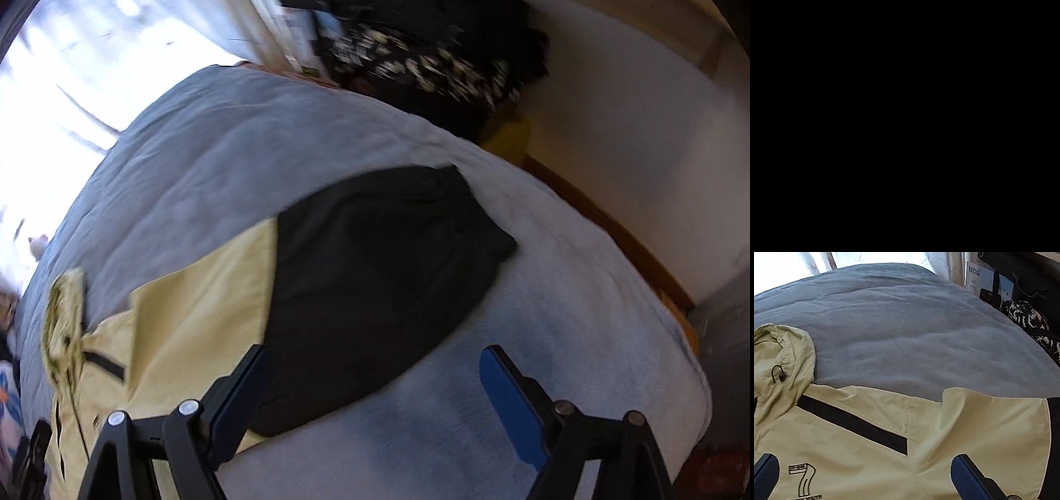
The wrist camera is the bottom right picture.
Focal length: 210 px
**how much farther is the grey bed located at (896, 332) compared to the pale yellow hooded jacket located at (864, 471)
(in centimetres)**
25.0

**Depth of the spot at pixel (1021, 340) from the viewer, in centimetres?**
49.1

**Which of the spot at pixel (884, 337) and the spot at pixel (792, 499) is the camera farther from?**
spot at pixel (884, 337)

**Camera-to-spot at pixel (943, 274) range, in centimetres?**
107.2

**What's the camera's distance to the spot at pixel (999, 315), in centimetres?**
58.9

**In terms of depth, which comes first from the camera: the spot at pixel (958, 416) or the spot at pixel (986, 319)?**
spot at pixel (958, 416)

**Can you measure the pale yellow hooded jacket located at (864, 471) to the grey bed located at (896, 332), in centimetres?**
33.6

